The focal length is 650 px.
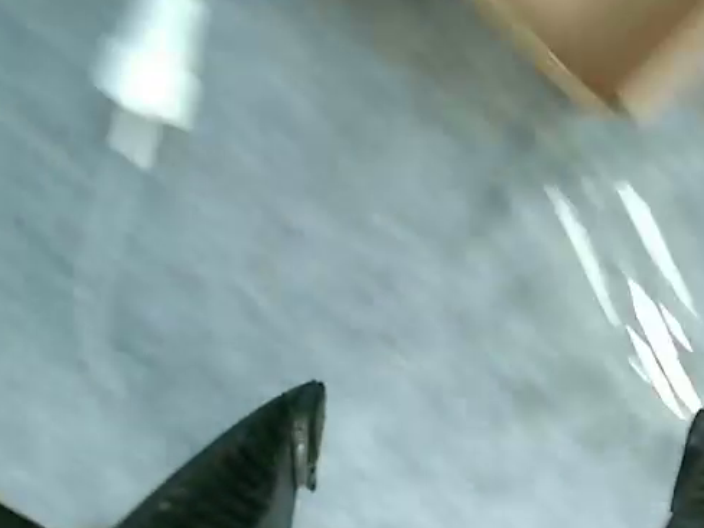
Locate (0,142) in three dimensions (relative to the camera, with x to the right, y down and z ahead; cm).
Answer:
(-11.3, -3.9, 21.9)

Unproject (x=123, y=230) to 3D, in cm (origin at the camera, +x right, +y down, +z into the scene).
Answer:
(-7.7, -1.1, 22.6)

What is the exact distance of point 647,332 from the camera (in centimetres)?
22.9

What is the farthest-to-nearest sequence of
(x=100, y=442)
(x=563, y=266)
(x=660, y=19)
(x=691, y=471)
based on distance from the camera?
1. (x=100, y=442)
2. (x=563, y=266)
3. (x=660, y=19)
4. (x=691, y=471)

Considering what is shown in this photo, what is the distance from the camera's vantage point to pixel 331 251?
0.743 feet

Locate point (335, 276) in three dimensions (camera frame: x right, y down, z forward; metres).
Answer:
(-0.006, 0.004, 0.229)

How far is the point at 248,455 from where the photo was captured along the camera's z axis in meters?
0.104

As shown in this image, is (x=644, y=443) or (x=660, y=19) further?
(x=644, y=443)

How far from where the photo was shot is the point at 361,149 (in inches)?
8.51

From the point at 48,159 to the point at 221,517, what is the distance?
16.8cm

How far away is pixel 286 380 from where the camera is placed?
0.791 ft

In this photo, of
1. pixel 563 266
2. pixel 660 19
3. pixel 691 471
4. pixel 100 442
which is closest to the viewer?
pixel 691 471

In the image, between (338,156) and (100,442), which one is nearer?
(338,156)

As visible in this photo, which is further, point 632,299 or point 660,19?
point 632,299

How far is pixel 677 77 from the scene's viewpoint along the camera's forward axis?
8.09 inches

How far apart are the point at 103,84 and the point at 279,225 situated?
0.070m

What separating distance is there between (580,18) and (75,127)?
0.164m

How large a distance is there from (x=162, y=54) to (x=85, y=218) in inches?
2.38

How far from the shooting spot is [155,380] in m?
0.242

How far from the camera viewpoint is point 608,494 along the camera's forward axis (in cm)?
25.0

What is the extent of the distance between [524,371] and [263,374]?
96mm

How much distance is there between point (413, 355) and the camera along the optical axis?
0.236m

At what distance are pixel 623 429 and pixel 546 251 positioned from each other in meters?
0.078
